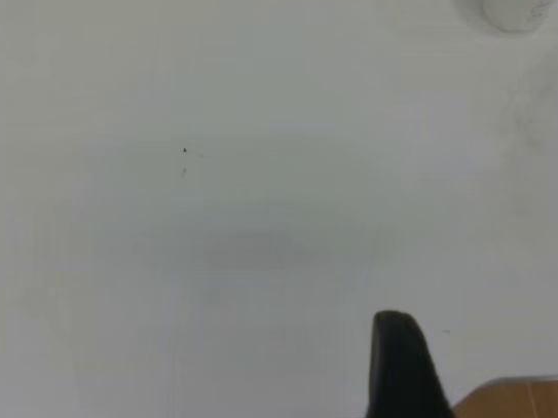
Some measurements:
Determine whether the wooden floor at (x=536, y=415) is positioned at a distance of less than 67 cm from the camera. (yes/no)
No

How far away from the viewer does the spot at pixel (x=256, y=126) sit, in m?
0.569

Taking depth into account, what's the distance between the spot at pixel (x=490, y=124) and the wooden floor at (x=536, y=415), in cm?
90.8

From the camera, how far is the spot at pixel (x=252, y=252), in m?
0.516

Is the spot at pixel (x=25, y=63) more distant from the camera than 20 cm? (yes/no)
Yes

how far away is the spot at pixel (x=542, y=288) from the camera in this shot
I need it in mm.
499

